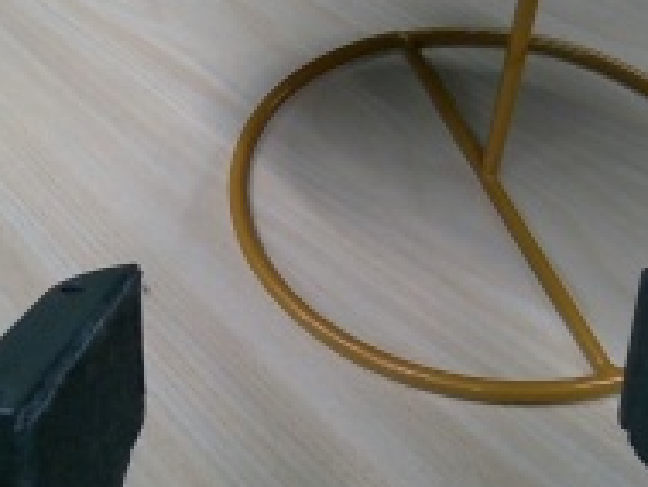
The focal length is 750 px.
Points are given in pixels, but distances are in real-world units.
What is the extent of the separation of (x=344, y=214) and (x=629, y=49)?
0.459 feet

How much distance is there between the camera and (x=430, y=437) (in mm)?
180

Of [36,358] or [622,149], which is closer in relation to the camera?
[36,358]

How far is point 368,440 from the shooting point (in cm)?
17.8

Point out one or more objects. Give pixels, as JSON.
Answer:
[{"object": "yellow wire stand", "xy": [495, 214]}]

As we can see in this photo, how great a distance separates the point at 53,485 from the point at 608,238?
19.0cm

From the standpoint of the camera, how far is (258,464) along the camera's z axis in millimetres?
174

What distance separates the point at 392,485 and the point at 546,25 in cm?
20.1

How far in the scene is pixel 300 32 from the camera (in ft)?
0.949

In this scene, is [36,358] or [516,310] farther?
[516,310]

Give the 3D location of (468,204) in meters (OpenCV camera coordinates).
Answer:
(0.044, -0.012, 0.231)

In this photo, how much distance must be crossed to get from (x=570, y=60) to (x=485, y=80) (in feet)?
0.114

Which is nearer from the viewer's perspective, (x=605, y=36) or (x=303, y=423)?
(x=303, y=423)

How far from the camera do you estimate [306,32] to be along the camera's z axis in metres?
0.289

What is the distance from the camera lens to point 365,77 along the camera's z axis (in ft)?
0.889

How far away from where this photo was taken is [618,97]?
265 millimetres

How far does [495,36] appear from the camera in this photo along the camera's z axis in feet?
0.930

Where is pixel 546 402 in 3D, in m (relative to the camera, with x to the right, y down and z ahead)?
(0.055, 0.040, 0.185)
